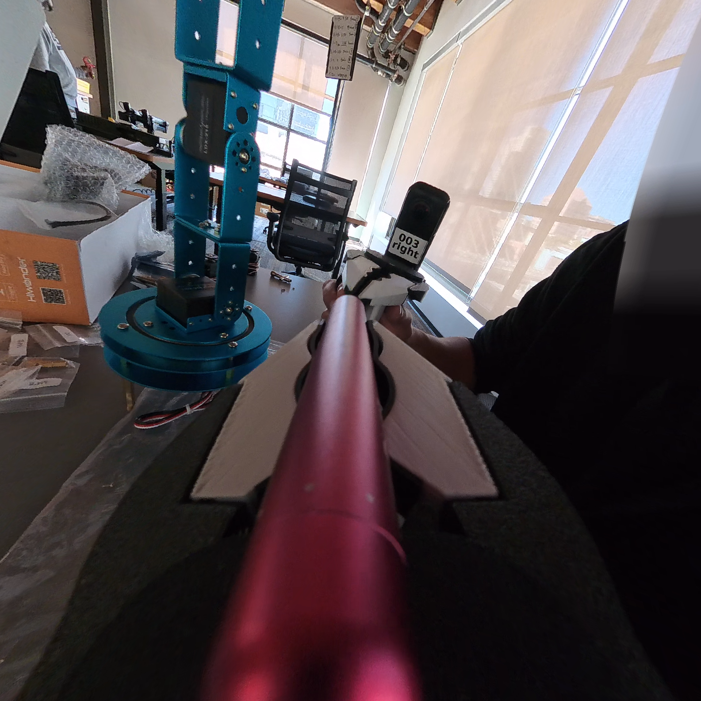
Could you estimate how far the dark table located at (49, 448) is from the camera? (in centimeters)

19.2 cm

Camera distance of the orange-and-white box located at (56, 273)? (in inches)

10.6 in

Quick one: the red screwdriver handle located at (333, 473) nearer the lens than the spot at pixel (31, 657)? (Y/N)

Y

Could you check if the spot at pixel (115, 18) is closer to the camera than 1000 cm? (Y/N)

Y

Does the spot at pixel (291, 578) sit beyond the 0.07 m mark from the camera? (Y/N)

N

